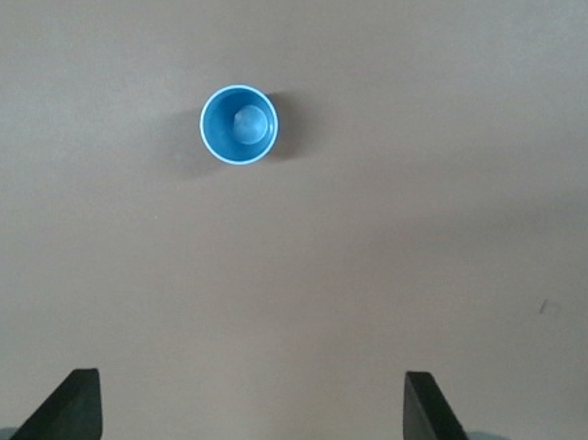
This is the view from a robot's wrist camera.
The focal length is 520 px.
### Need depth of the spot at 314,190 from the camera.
Roughly 0.632 m.

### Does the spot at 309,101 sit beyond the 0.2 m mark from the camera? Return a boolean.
True

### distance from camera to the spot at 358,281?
Depth: 0.655 m.

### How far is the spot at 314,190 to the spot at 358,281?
Around 0.128 m, point to point.

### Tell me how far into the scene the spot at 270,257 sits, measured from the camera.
Its depth is about 0.648 m.

